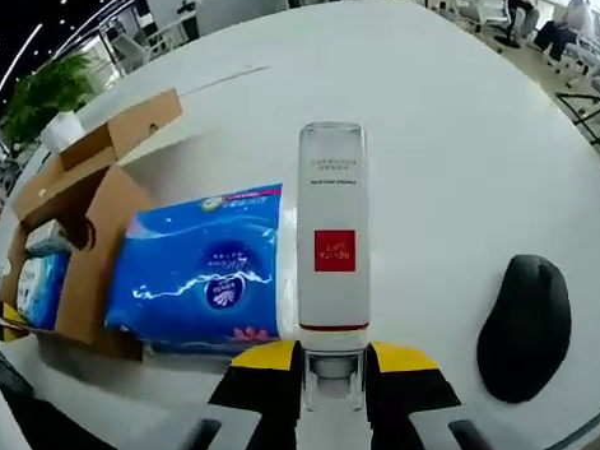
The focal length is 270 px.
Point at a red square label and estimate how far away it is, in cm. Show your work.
Pixel: (335, 255)
Endpoints: (315, 251), (354, 251)
Span in the image = 354 - 315 = 39 px
Real span ≈ 1.4 cm
Depth = focal length · real span / span in the image = 270 · 1.4 / 39 = 9.7 cm
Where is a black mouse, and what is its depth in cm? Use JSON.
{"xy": [522, 346], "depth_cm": 12.0}
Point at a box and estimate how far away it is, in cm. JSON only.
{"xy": [94, 179], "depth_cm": 18.8}
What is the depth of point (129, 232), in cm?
16.8
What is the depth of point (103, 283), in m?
0.15
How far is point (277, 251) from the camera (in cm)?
13.9
